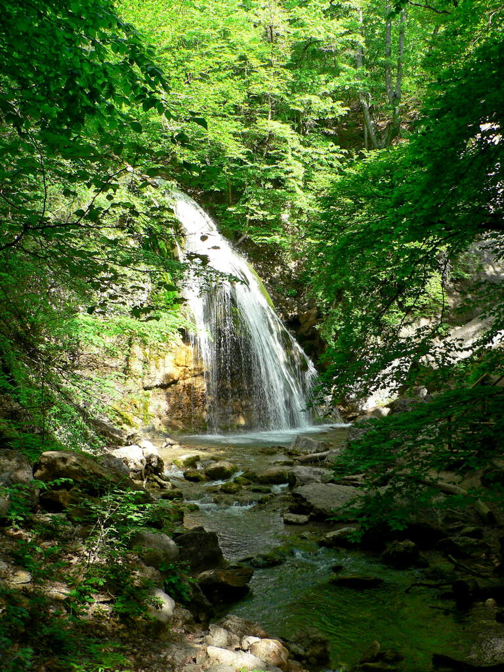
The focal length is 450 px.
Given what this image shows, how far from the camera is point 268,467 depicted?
9641 mm

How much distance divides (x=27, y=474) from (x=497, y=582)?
5.06 meters

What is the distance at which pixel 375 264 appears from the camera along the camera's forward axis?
5539mm

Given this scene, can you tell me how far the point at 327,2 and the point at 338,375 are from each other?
2570 cm

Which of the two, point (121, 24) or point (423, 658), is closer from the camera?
point (121, 24)

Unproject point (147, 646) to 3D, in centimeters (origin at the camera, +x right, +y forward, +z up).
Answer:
(-75, 318, -222)

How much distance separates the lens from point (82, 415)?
489 cm

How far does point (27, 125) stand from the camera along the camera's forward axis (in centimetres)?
274

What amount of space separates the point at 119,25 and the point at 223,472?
7871 mm

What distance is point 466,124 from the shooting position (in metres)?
3.17

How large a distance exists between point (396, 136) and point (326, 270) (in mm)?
21514

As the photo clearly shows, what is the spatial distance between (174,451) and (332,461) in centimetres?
407

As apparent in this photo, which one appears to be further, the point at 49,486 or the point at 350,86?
the point at 350,86

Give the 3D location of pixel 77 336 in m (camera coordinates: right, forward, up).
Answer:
(-2.64, 6.72, -0.01)

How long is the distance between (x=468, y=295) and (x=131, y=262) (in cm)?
2007

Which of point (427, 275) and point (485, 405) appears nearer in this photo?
point (485, 405)

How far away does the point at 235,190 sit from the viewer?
74.8 feet

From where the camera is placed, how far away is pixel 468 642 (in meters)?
3.98

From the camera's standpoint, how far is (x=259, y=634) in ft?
12.7

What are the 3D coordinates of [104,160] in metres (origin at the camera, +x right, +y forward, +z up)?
(-0.89, 2.69, 1.06)

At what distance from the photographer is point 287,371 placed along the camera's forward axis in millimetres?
16469

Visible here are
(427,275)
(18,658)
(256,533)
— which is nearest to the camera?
(18,658)

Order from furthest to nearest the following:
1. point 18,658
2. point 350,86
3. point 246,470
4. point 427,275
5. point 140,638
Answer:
point 350,86, point 246,470, point 427,275, point 140,638, point 18,658
